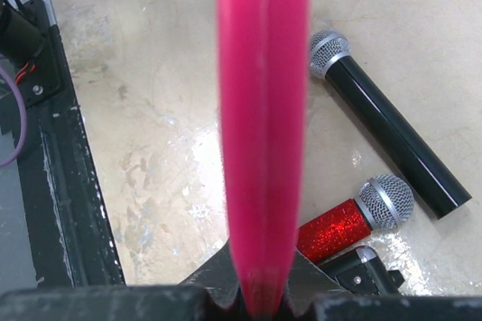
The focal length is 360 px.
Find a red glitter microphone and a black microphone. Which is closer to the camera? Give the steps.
Red glitter microphone: at (382, 206), depth: about 30.7 cm
Black microphone: at (332, 62), depth: about 36.6 cm
Comparison: 30.7 < 36.6
Closer: red glitter microphone
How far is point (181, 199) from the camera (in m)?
0.417
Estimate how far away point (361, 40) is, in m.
0.406
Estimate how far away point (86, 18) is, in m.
0.543
